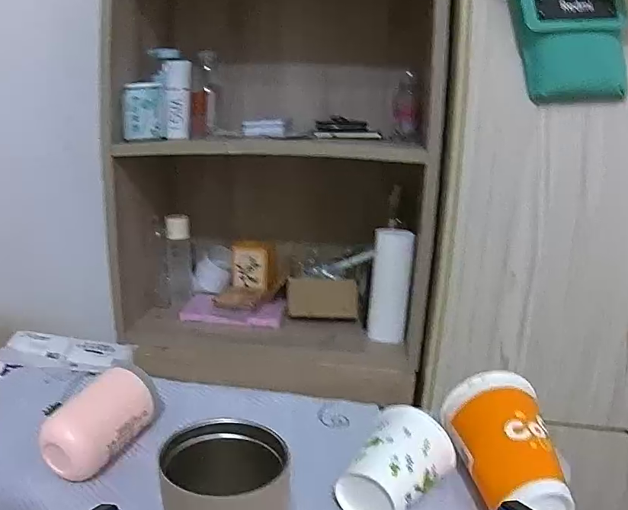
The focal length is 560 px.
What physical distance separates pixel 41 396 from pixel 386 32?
0.801 metres

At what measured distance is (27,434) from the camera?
1.514 feet

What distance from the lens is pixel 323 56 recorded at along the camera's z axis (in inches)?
38.80

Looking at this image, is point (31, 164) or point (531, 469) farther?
point (31, 164)

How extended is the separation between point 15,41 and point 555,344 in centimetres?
123.2

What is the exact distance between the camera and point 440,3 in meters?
0.693

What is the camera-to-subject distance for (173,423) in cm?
49.4

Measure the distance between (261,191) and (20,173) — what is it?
0.587 meters

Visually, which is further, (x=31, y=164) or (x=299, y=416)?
(x=31, y=164)

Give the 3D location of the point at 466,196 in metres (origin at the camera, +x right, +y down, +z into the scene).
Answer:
(0.188, -0.078, 0.695)

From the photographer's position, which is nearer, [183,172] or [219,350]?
[219,350]

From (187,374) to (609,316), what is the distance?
630mm

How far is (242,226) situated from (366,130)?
322mm

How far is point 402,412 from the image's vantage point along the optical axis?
41.9 cm

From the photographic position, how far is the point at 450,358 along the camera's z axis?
2.471ft

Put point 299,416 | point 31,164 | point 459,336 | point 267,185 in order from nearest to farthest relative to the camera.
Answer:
1. point 299,416
2. point 459,336
3. point 267,185
4. point 31,164

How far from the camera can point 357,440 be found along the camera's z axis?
487mm

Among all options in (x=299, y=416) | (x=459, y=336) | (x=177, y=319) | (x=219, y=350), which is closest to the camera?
(x=299, y=416)

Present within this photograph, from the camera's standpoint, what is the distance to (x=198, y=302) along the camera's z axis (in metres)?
0.982

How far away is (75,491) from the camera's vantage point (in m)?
0.391

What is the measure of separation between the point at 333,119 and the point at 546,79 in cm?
39.3

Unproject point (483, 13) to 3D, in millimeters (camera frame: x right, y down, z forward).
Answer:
(202, -305, 633)

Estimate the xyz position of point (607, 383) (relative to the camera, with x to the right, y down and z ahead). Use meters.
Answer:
(0.426, 0.167, 0.729)
